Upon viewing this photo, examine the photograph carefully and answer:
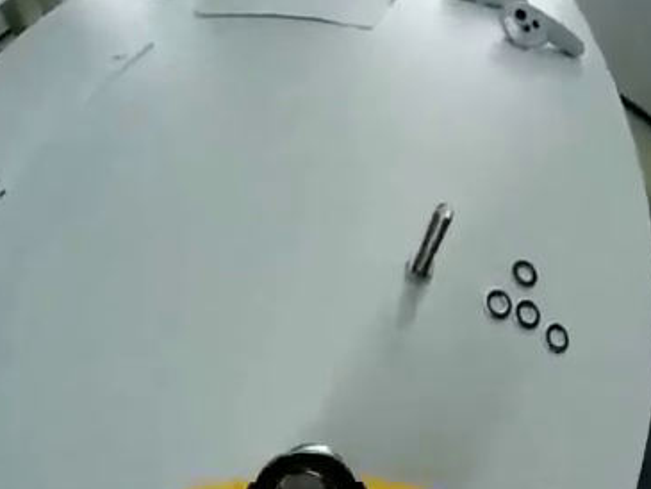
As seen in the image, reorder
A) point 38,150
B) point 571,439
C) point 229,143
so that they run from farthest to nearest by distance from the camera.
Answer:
1. point 38,150
2. point 229,143
3. point 571,439

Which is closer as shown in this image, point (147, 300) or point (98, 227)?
point (147, 300)

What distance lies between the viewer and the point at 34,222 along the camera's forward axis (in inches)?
10.08

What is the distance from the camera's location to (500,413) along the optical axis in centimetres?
17.8

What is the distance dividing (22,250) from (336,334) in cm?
26.5

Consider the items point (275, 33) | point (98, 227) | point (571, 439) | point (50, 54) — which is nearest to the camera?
point (571, 439)

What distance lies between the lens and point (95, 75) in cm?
37.6

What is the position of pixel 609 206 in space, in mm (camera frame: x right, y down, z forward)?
(243, -46, 258)

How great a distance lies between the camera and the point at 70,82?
378mm

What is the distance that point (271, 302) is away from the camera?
213 millimetres

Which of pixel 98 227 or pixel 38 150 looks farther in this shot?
pixel 38 150

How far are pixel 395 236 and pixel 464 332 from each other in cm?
7.3

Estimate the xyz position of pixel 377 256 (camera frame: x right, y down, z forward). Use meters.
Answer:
(0.031, 0.007, 0.228)

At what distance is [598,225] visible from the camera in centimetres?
24.7

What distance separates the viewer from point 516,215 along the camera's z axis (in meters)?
0.25

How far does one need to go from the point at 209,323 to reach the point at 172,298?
0.03 metres

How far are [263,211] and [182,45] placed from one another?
0.29 meters

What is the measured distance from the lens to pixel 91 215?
254 mm

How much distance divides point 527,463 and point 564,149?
267 millimetres

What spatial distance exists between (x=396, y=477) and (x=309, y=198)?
178mm

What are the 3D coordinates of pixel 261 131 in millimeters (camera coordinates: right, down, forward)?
(-49, -92, 290)

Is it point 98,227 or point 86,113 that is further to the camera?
point 86,113

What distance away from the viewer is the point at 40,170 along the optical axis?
0.29 m
